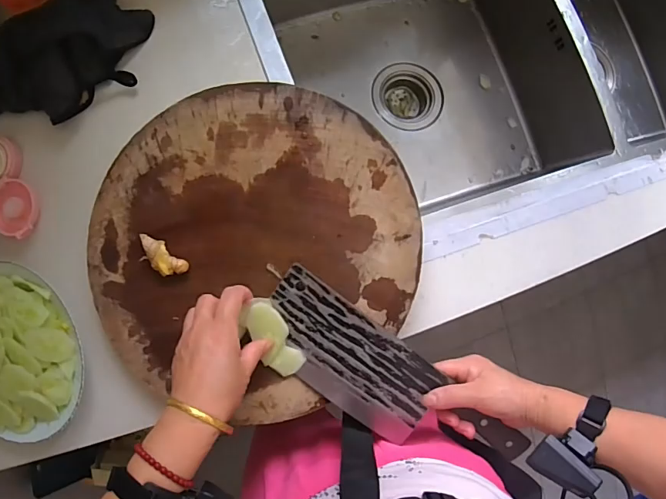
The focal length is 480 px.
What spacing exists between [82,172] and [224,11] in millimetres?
242

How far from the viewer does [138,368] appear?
0.443 meters

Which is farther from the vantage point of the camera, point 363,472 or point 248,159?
point 248,159

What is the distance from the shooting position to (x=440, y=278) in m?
0.507

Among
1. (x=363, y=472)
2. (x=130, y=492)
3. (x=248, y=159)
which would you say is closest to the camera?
(x=130, y=492)

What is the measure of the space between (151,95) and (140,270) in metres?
0.195

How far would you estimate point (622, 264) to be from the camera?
1.326m

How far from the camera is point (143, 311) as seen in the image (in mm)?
443

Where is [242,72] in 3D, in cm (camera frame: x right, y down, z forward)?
(-9.6, -19.3, 48.2)

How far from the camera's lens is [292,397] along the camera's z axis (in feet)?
1.490

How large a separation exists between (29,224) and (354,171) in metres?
0.359

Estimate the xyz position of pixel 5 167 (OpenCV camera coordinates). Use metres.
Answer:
(-0.368, -0.102, 0.440)

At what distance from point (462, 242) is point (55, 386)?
0.474 m

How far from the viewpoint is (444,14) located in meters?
0.703

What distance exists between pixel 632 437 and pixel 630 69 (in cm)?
72.2

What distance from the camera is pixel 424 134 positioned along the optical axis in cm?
71.5

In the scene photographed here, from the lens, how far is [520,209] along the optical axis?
51.4cm

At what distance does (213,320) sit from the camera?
389 mm

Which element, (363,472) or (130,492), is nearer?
(130,492)

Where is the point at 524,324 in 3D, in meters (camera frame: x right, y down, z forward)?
(0.569, 0.215, 1.317)

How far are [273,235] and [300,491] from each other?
24.8cm

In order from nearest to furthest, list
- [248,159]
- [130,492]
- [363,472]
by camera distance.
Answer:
[130,492]
[363,472]
[248,159]
